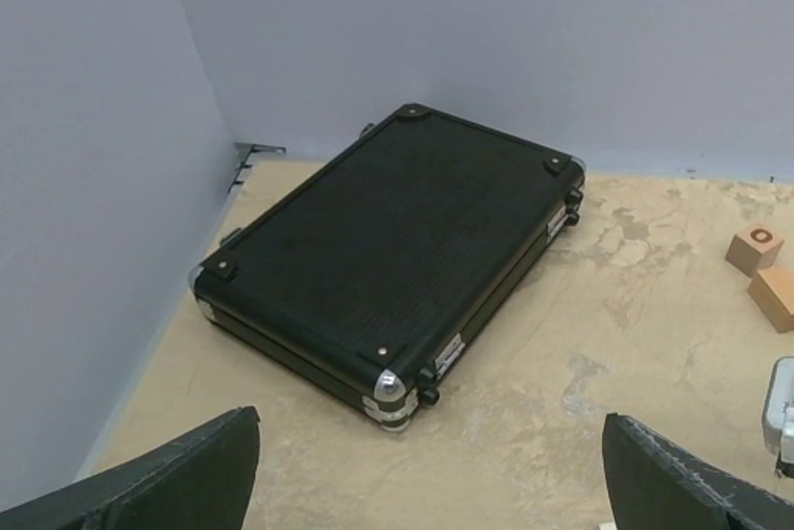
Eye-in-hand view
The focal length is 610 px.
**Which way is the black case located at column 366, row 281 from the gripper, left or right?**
left

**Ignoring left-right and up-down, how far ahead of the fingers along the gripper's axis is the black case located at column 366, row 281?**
24.5 cm

